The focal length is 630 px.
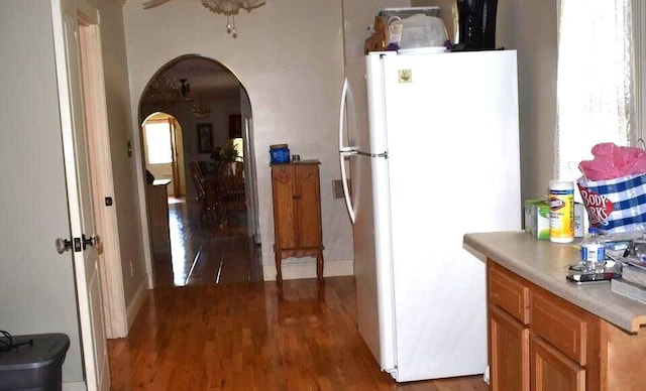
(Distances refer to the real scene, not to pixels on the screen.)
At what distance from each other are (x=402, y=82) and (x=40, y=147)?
1.85 m

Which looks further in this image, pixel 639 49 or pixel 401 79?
pixel 401 79

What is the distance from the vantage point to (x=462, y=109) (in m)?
3.30

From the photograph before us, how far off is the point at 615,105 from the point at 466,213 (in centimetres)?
105

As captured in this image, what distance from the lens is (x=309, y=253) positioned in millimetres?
5715

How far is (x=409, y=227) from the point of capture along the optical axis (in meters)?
3.33

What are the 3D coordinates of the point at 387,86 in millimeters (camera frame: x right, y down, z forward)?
(326, -557, 3225)

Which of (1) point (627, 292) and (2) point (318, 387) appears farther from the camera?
(2) point (318, 387)

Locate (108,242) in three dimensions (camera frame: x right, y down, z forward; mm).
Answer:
(-1496, 327, 4422)

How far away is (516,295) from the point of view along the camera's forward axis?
2223 mm

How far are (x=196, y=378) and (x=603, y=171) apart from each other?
8.30 feet

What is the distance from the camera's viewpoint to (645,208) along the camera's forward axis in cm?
206

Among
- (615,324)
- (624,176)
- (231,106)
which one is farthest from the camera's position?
(231,106)

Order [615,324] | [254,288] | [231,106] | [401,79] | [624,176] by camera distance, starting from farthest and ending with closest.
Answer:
[231,106] → [254,288] → [401,79] → [624,176] → [615,324]

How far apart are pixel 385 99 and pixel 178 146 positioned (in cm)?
1372

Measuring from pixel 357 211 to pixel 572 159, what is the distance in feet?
4.32

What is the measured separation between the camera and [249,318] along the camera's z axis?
15.8 feet

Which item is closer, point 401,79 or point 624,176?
point 624,176

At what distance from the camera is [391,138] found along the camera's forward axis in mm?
3271

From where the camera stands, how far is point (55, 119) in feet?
10.4

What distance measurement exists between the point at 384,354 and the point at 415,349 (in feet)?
0.56

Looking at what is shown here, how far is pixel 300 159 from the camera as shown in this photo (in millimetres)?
5934

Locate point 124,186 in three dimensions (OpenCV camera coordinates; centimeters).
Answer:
(-158, -7, 505)
